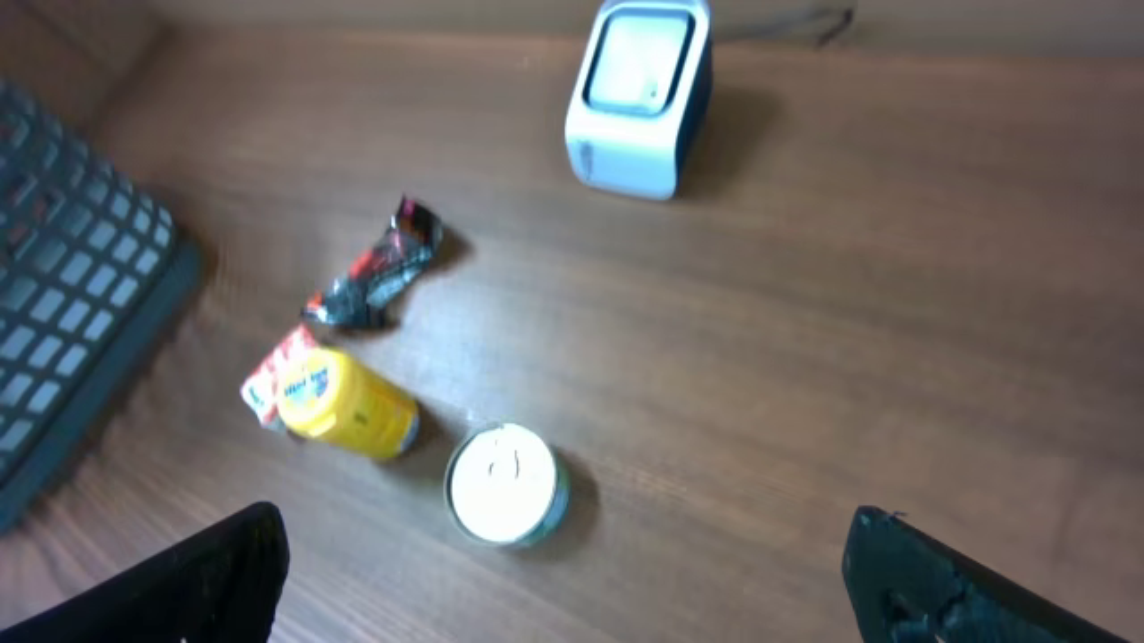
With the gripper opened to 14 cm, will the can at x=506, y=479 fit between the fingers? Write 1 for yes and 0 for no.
1
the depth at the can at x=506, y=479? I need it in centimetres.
about 35.9 cm
